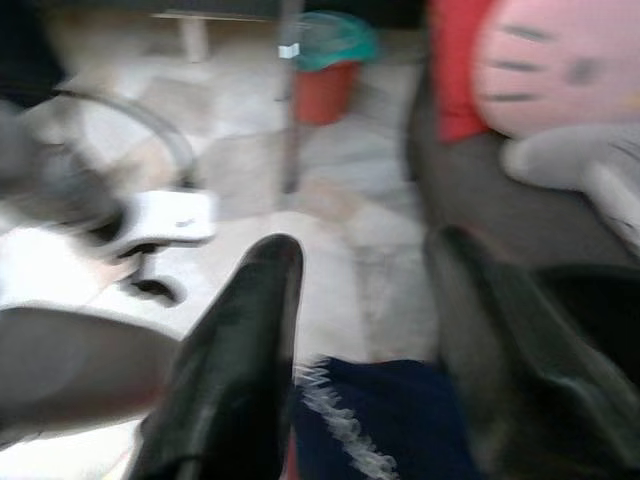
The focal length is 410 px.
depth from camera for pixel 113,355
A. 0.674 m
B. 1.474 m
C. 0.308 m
C
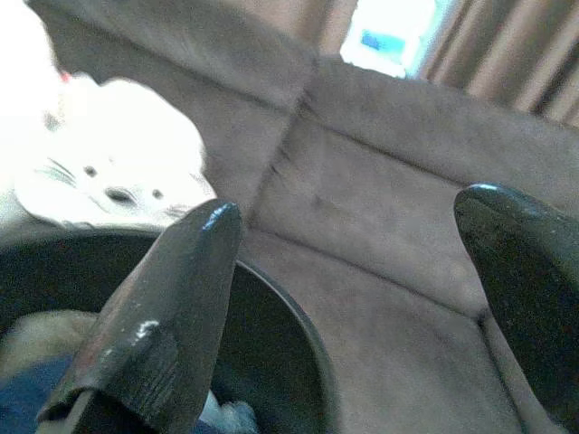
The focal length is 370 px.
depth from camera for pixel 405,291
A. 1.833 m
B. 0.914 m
B
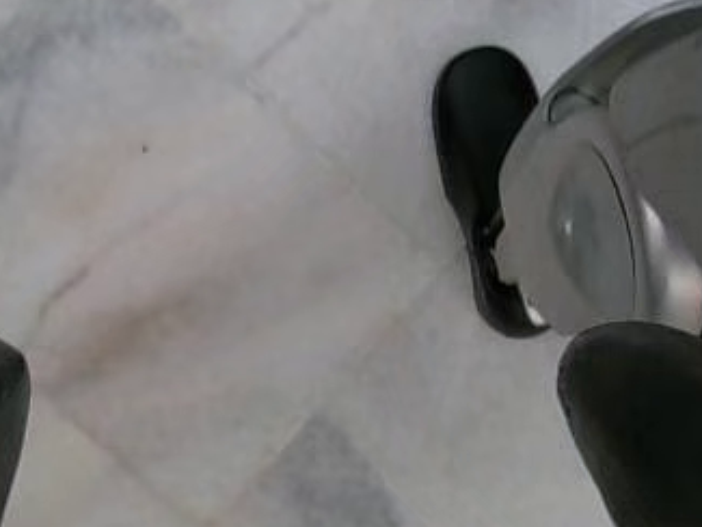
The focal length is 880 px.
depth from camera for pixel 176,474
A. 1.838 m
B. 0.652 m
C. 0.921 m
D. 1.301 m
B
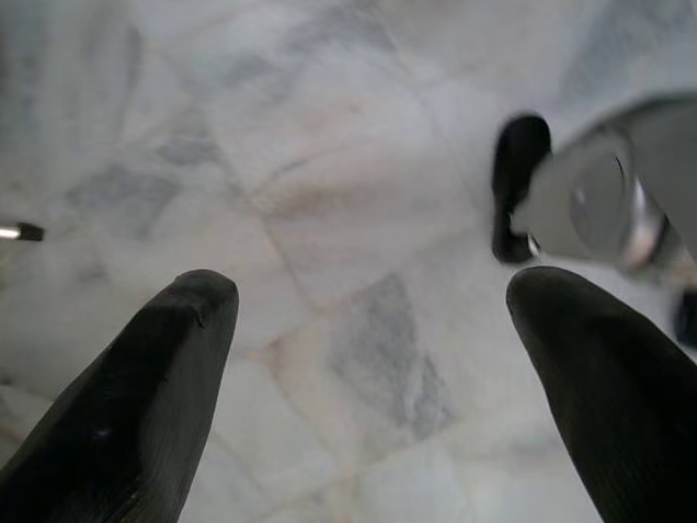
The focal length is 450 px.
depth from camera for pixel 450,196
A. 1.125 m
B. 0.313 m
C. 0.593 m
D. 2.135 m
C
